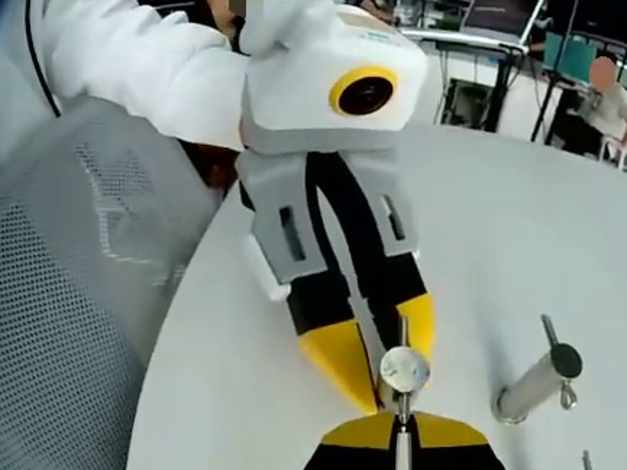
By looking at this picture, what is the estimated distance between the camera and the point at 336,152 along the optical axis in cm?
15.6

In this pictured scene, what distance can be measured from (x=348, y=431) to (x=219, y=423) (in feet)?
0.332

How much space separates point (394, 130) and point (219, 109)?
0.107 m

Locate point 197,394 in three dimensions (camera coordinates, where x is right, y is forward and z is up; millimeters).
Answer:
(-76, 161, -91)

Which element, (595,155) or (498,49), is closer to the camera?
(498,49)

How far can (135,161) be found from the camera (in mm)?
242

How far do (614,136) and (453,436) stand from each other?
2419 millimetres

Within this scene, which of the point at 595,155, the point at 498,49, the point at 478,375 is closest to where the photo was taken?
the point at 478,375

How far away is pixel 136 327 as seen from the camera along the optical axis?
8.51 inches

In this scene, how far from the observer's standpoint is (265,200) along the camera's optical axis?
133 mm

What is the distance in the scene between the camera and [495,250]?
236mm

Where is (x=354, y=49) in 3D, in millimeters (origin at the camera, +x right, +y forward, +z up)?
(10, 94, 66)

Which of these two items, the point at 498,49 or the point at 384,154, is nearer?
the point at 384,154

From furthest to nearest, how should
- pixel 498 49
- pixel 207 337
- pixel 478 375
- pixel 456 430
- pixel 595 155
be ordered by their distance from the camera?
pixel 595 155
pixel 498 49
pixel 207 337
pixel 478 375
pixel 456 430

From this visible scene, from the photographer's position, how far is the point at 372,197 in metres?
0.151

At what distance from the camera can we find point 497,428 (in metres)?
0.125

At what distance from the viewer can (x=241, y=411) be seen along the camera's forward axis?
15.2cm

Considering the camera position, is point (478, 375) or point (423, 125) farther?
point (423, 125)

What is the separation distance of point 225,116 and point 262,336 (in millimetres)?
140

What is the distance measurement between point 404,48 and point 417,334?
0.123 m

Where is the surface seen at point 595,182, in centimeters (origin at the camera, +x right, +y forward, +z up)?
(46.4, 35.6, 11.3)

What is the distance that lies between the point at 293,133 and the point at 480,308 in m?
0.171

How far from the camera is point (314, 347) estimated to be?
11.5cm
